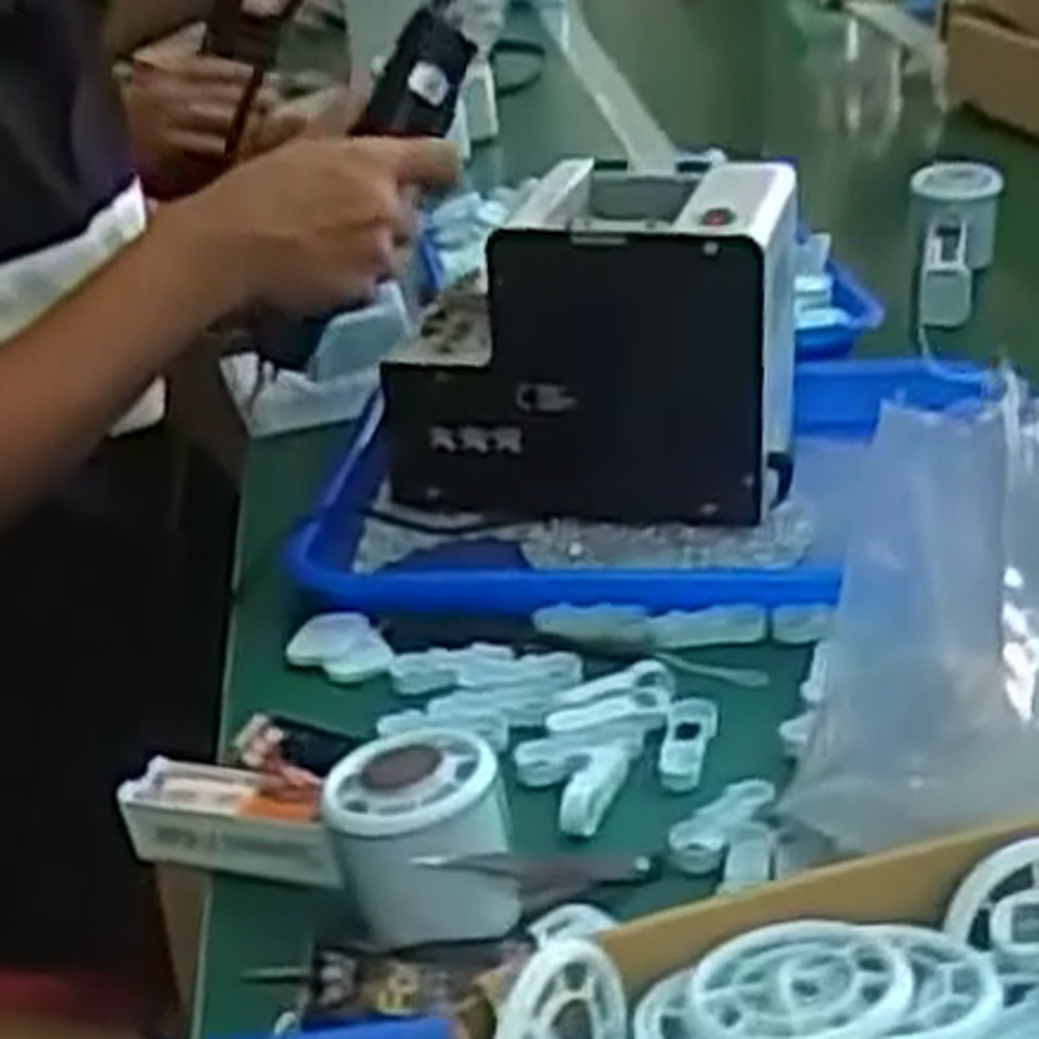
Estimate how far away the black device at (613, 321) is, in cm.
86.1
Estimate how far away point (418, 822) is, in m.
0.545
